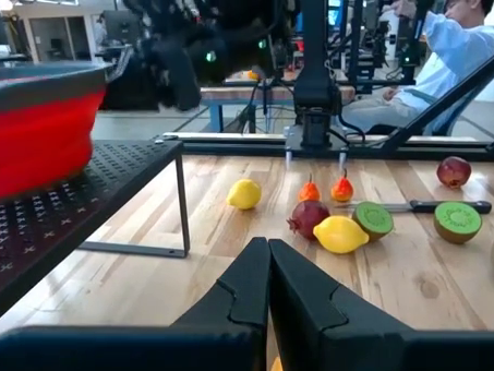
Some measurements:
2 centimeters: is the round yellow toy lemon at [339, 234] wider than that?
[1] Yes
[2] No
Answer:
1
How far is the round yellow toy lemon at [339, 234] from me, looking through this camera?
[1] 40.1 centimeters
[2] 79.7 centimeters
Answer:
1
